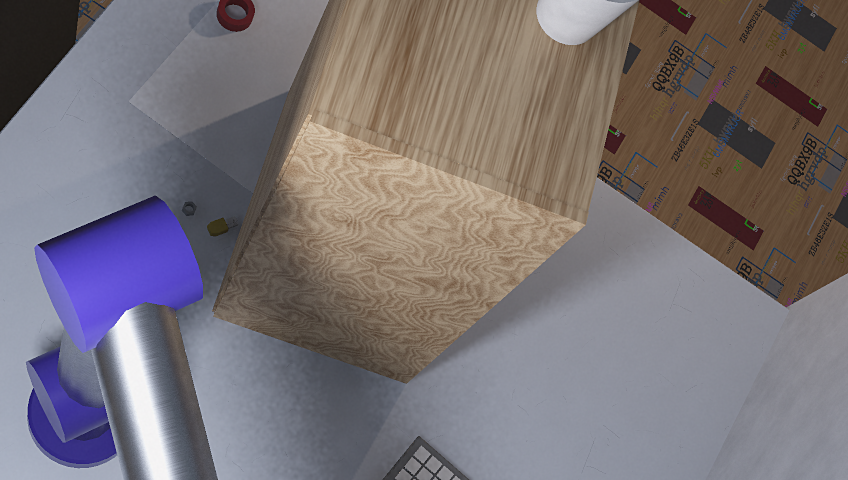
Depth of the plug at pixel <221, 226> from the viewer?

around 1.79 meters

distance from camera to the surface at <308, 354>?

around 1.78 meters

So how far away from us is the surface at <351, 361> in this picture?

around 1.78 meters

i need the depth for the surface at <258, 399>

around 1.75 meters

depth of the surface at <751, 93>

around 2.98 meters

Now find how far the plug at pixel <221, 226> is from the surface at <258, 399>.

around 0.22 meters

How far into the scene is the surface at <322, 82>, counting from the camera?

around 1.23 meters

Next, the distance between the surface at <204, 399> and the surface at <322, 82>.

around 0.63 meters

